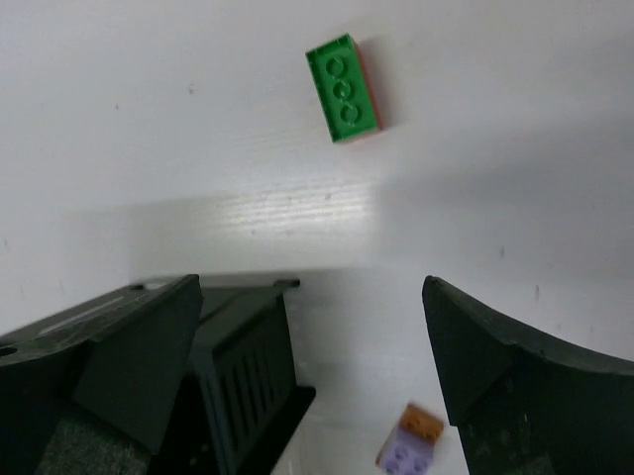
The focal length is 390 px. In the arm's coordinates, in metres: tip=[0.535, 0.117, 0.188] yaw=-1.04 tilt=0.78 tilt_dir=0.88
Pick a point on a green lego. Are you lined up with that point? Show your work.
Green lego: pixel (335, 63)
Where the gripper would land if lowered vertically: (386, 231)
Offset right in the picture ≈ -0.032 m
Offset up in the picture ≈ 0.116 m
Picture right, in the arm's axes = (cos(yaw), sin(yaw)) = (cos(-1.04), sin(-1.04)) = (0.506, -0.862)
Picture up, in the arm's axes = (-sin(yaw), cos(yaw)) = (0.862, 0.506)
Move = offset right * picture right + offset up * picture up = -0.032 * (0.506, -0.862) + 0.116 * (0.862, 0.506) = (0.084, 0.086) m
New position = tip + move = (0.535, 0.117) + (0.084, 0.086) = (0.619, 0.203) m
Length of the move = sqrt(0.084^2 + 0.086^2) = 0.120 m
Lined up (within 0.02 m)? 0.120 >= 0.02, so no
